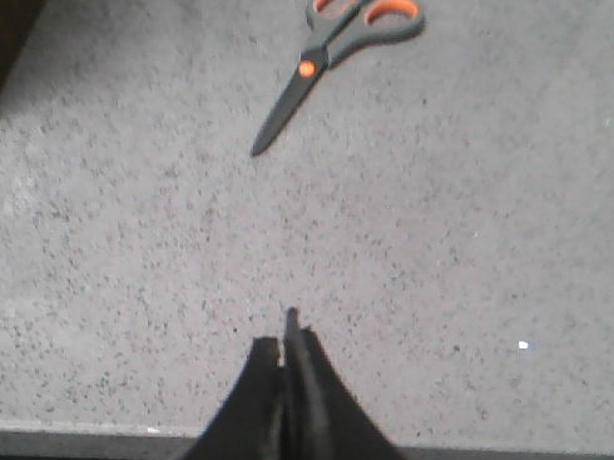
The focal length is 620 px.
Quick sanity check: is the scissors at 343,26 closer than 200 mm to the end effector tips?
Nope
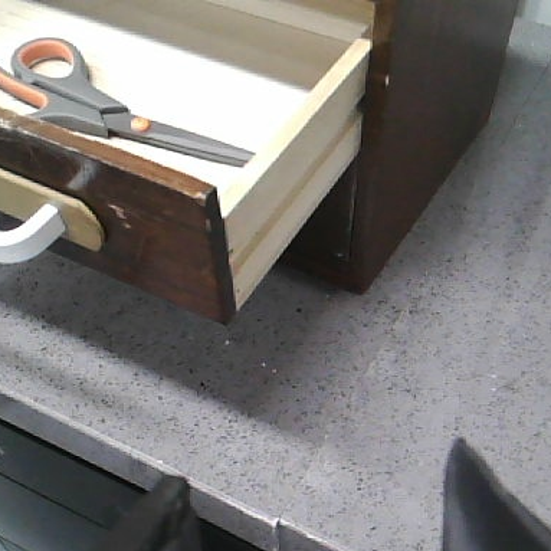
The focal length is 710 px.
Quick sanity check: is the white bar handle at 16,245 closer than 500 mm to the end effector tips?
Yep
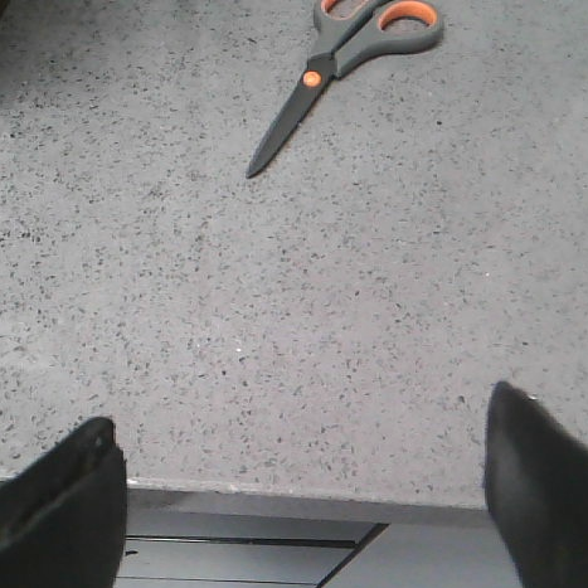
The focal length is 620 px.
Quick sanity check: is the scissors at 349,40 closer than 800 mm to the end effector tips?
Yep
